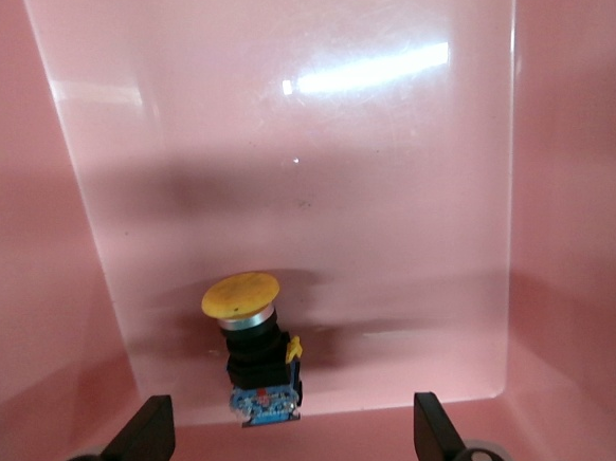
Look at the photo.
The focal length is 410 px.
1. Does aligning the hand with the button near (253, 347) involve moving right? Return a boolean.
False
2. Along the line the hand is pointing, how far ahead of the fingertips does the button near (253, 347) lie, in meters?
The button near (253, 347) is 0.053m ahead.
